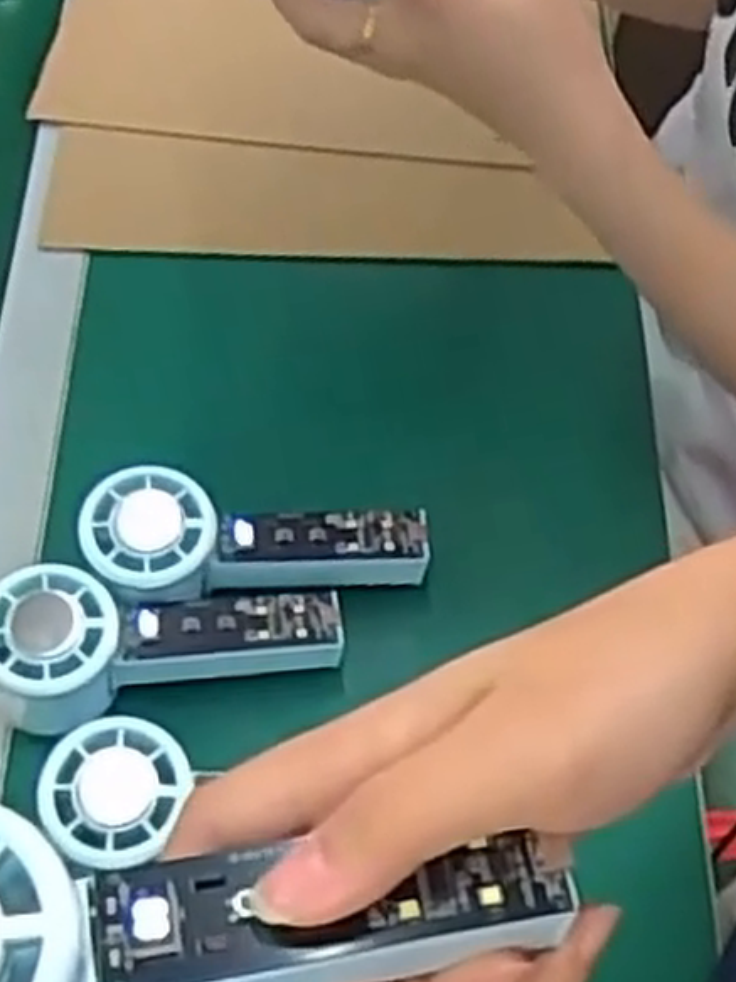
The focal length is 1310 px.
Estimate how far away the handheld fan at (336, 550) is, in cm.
58.0
